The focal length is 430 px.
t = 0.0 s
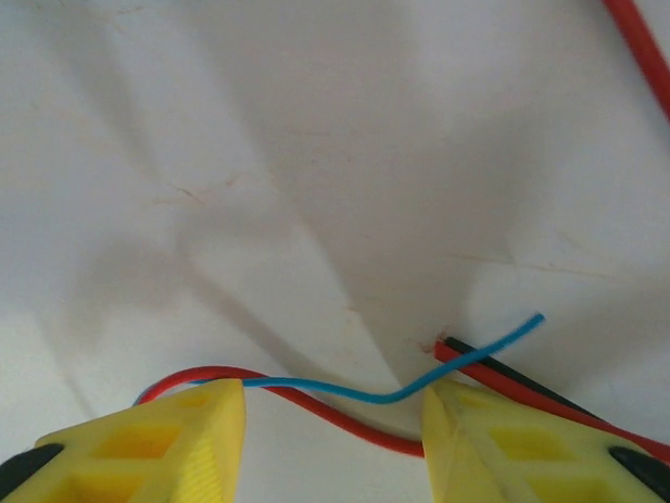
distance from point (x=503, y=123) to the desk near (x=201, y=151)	6.9 centimetres
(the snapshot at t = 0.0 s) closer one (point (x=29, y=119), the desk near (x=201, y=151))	the desk near (x=201, y=151)
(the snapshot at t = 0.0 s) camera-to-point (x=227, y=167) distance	10.2 centimetres
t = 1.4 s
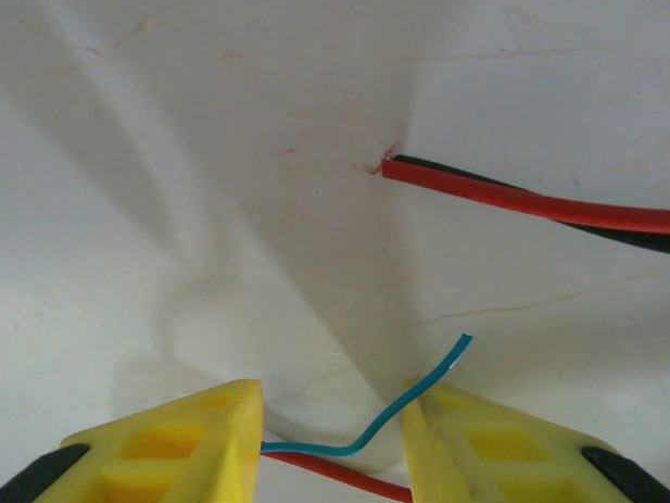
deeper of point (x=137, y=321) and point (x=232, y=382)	point (x=137, y=321)
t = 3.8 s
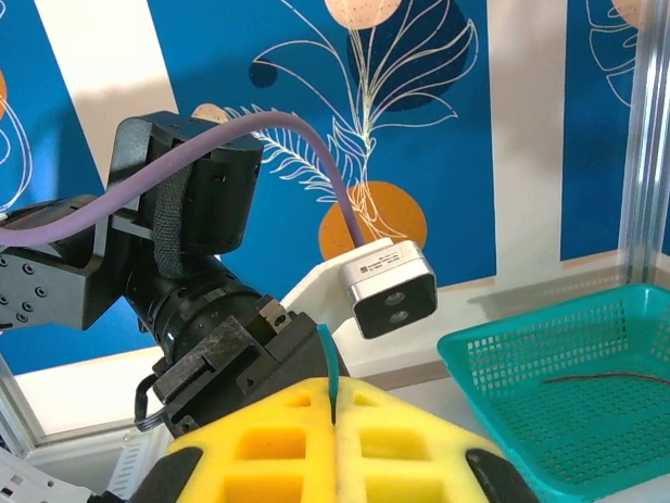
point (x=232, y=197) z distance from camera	20.6 centimetres
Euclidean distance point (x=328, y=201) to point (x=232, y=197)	40.4 centimetres
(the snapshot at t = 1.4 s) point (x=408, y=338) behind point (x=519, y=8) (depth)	2.2 centimetres
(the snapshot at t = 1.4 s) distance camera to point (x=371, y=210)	8.3 centimetres
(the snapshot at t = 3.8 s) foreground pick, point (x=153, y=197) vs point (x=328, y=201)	point (x=153, y=197)
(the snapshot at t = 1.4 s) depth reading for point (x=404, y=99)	7.6 centimetres
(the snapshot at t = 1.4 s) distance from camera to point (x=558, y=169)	7.1 centimetres
